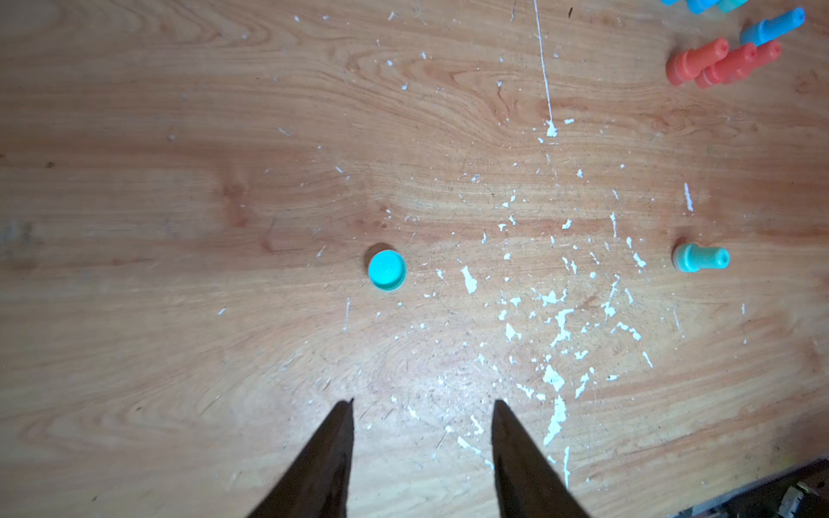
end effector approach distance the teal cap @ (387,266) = 4 inches.
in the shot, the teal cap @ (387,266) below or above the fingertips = Above.
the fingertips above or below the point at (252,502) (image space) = Above.
